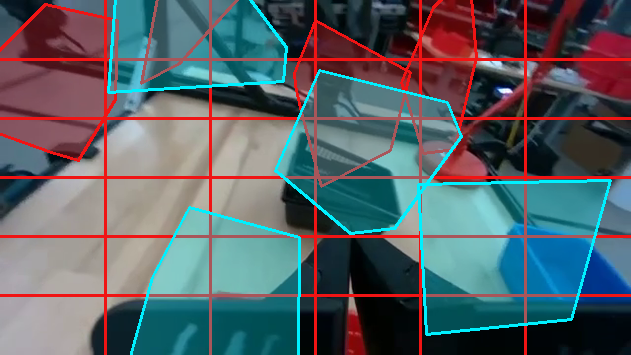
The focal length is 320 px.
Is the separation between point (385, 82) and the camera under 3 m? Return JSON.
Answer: {"estimate": false}
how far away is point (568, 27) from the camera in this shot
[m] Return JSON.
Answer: {"estimate_m": 0.564}
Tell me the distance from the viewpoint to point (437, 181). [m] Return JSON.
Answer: {"estimate_m": 0.619}
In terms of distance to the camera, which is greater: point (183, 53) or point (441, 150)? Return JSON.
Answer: {"estimate": "point (183, 53)"}
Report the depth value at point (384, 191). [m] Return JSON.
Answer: {"estimate_m": 0.465}
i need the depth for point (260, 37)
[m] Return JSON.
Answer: {"estimate_m": 2.482}
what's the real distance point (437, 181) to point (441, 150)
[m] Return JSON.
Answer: {"estimate_m": 0.094}
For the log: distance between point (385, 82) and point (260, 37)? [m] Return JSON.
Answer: {"estimate_m": 1.725}
